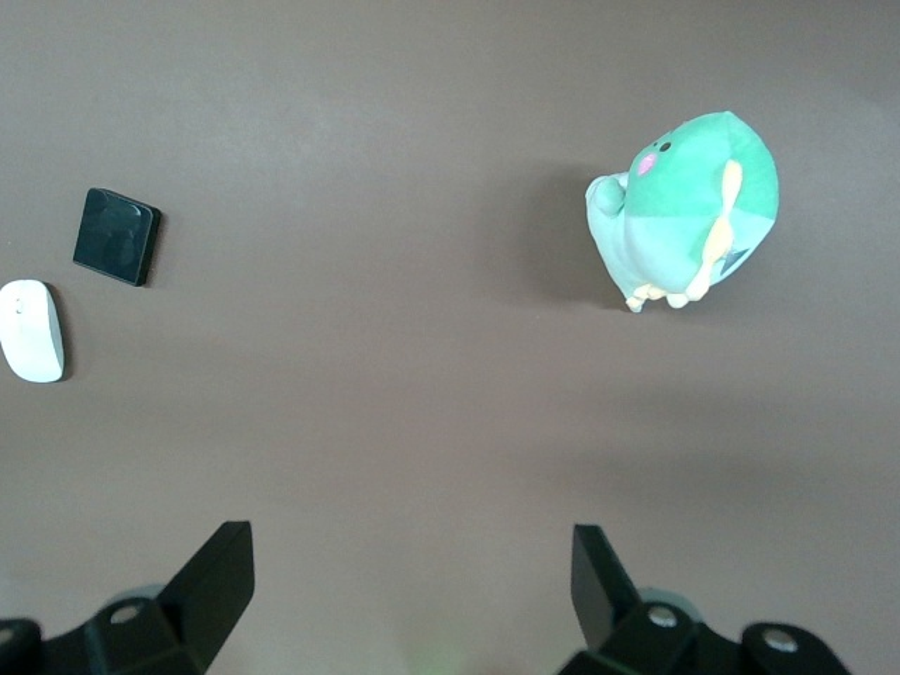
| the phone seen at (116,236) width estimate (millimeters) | 80 |
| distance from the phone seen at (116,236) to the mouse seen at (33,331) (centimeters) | 14.2 |
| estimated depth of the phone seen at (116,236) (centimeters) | 56.0 |
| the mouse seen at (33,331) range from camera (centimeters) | 57.9 |
